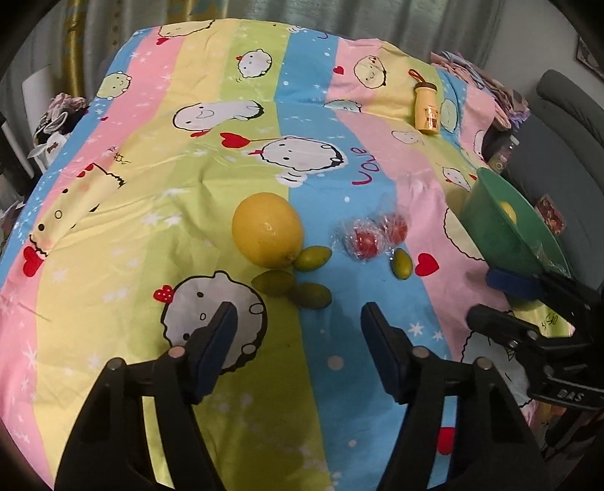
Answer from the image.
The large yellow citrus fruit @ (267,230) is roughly 5.7 cm across.
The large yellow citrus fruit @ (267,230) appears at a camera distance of 15.5 cm.
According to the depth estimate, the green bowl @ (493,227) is 17.5 cm from the camera.
